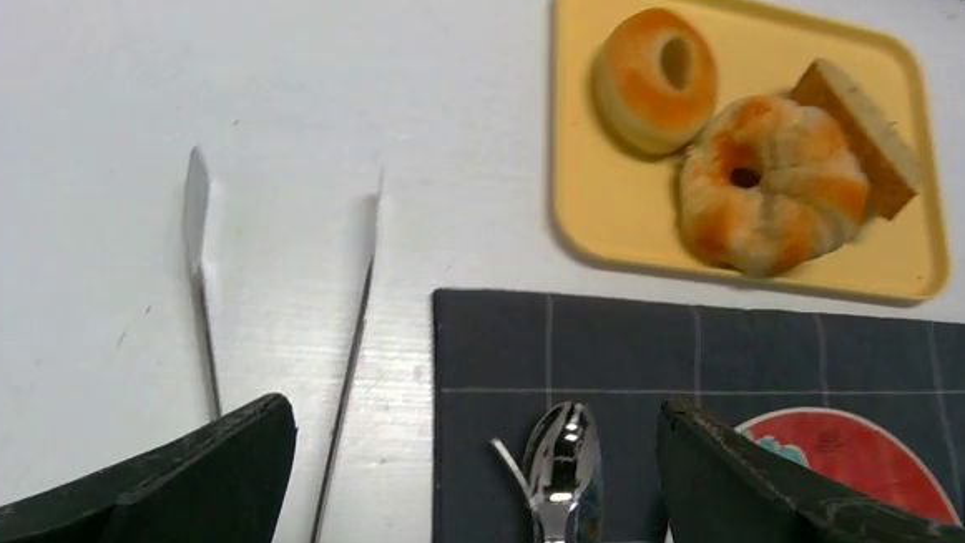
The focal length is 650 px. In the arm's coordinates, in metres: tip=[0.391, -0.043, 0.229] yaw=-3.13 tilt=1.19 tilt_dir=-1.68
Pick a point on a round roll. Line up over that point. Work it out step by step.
Round roll: pixel (655, 80)
Spot straight below the gripper: (375, 477)
Gap right in the picture ≈ 0.154 m
Gap up in the picture ≈ 0.245 m
Picture right, in the arm's axes = (cos(yaw), sin(yaw)) = (cos(-3.13), sin(-3.13)) = (-1.000, -0.012)
Picture up, in the arm's axes = (-sin(yaw), cos(yaw)) = (0.012, -1.000)
Move = gap right × picture right + gap up × picture up = 0.154 × (-1.000, -0.012) + 0.245 × (0.012, -1.000) = (-0.151, -0.247) m
Target = tip + move = (0.391, -0.043) + (-0.151, -0.247) = (0.240, -0.290) m
Distance to move = √((-0.151)² + (-0.247)²) = 0.289 m
Lined up to begin with (within 0.02 m)? 0.289 ≥ 0.02, so no
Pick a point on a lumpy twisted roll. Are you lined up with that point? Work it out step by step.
Lumpy twisted roll: pixel (774, 183)
Spot straight below the gripper: (375, 477)
Gap right in the picture ≈ 0.223 m
Gap up in the picture ≈ 0.176 m
Picture right, in the arm's axes = (cos(yaw), sin(yaw)) = (cos(-3.13), sin(-3.13)) = (-1.000, -0.012)
Picture up, in the arm's axes = (-sin(yaw), cos(yaw)) = (0.012, -1.000)
Move = gap right × picture right + gap up × picture up = 0.223 × (-1.000, -0.012) + 0.176 × (0.012, -1.000) = (-0.221, -0.179) m
Target = tip + move = (0.391, -0.043) + (-0.221, -0.179) = (0.170, -0.222) m
Distance to move = √((-0.221)² + (-0.179)²) = 0.284 m
Lined up (within 0.02 m)? 0.284 ≥ 0.02, so no
